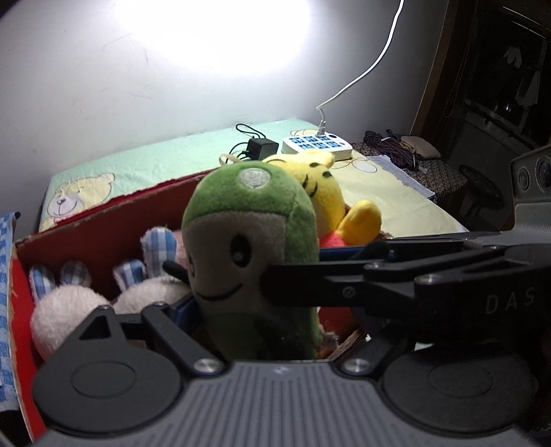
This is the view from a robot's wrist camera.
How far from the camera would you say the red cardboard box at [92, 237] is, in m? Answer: 0.177
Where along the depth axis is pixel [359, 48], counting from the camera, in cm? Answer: 74.3
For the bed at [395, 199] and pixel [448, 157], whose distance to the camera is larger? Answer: pixel [448, 157]
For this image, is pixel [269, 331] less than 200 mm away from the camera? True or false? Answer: true
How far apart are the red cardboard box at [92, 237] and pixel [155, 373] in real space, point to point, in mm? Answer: 187
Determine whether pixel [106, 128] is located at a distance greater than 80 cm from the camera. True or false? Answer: false
